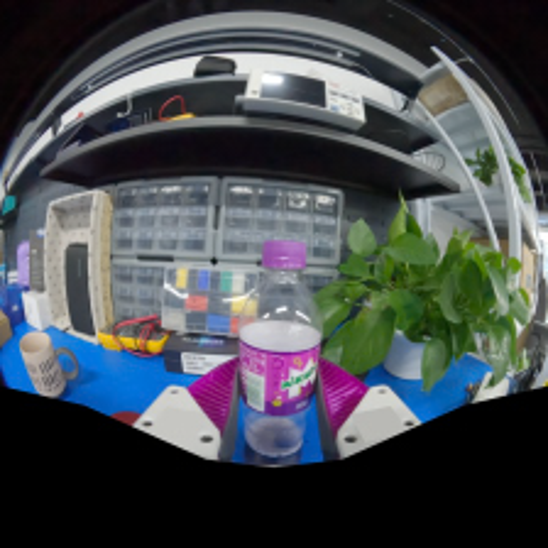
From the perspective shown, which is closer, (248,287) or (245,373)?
(245,373)

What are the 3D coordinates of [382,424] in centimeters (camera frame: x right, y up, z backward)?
(4.5, -6.3, -6.3)

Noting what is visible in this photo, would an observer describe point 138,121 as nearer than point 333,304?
No

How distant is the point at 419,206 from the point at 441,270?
497 millimetres

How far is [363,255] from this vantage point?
1.088ft

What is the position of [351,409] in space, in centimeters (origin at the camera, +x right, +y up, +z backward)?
(3.7, -6.6, -8.4)

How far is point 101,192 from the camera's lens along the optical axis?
1.048 feet

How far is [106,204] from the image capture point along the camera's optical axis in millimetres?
352

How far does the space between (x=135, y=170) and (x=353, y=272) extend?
2.107 ft

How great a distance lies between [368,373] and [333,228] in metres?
0.316

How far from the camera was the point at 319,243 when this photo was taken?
472 millimetres

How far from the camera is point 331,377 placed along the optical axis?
0.120 m

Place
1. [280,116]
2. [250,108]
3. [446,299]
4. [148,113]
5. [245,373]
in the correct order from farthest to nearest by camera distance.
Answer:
[148,113]
[280,116]
[250,108]
[446,299]
[245,373]

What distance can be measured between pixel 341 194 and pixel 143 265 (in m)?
0.484

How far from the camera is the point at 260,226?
1.462 ft

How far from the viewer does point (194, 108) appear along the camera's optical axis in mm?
469

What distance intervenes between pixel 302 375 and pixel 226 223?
1.224 feet

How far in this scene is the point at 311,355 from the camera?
0.384 feet

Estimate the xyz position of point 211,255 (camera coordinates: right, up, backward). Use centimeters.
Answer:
(-13.2, 3.7, -43.3)

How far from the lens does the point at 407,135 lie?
48.4cm

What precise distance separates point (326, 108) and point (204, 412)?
1.292 feet

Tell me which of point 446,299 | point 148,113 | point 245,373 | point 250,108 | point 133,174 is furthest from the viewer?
point 133,174

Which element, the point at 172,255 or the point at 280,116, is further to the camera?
the point at 172,255
